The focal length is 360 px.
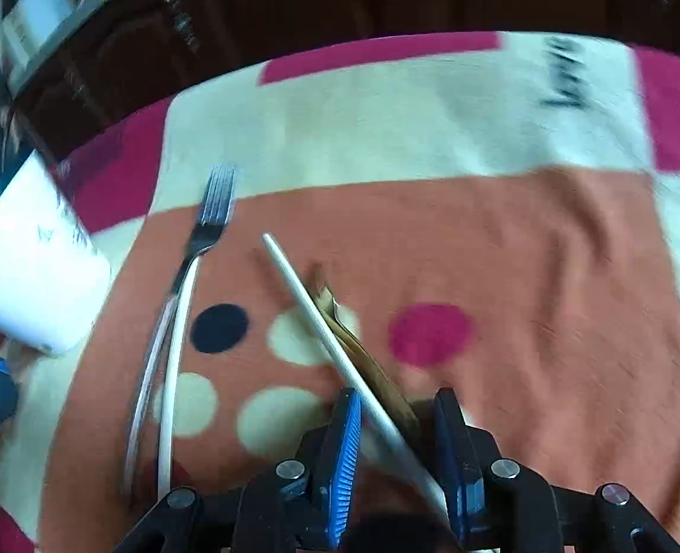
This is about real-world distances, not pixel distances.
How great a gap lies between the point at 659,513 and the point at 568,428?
0.052m

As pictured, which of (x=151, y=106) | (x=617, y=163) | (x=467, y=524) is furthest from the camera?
(x=151, y=106)

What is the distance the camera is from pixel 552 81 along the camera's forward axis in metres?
0.160

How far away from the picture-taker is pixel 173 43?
58.7cm

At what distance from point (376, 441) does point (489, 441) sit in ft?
0.156

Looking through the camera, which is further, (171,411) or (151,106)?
(151,106)

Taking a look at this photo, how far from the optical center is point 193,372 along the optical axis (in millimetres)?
163

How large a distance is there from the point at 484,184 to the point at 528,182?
23mm

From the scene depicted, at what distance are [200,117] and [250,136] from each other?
56mm

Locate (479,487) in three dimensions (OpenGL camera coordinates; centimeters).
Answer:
(2.9, -4.6, -6.6)

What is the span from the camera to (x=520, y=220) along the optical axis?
154mm

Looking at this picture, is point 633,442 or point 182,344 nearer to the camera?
point 633,442

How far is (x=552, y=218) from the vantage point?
0.487 feet

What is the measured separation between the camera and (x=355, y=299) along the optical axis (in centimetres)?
15.8

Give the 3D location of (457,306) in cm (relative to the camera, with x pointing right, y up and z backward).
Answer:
(4.7, -1.2, -14.1)

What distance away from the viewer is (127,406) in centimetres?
16.6

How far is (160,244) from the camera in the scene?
23.3cm

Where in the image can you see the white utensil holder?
(29, 273)
